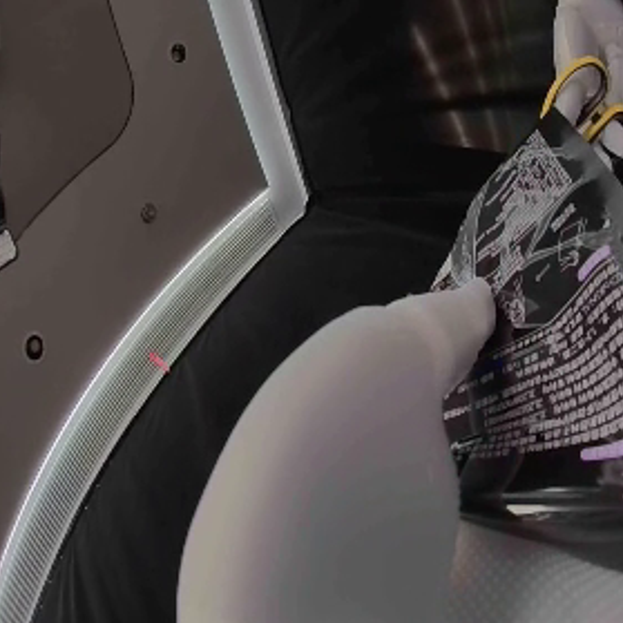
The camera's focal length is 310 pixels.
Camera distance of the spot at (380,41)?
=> I'd say 1.06 m.
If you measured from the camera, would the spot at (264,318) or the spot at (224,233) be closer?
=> The spot at (264,318) is closer to the camera.
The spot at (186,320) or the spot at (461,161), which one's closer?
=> It's the spot at (461,161).
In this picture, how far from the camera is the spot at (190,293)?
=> Looks like 1.49 m.
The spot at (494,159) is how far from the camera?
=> The camera is 0.96 m from the spot at (494,159).
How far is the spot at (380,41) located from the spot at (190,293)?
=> Best guess: 1.23 m.
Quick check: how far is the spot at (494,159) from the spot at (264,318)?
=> 1.06 m
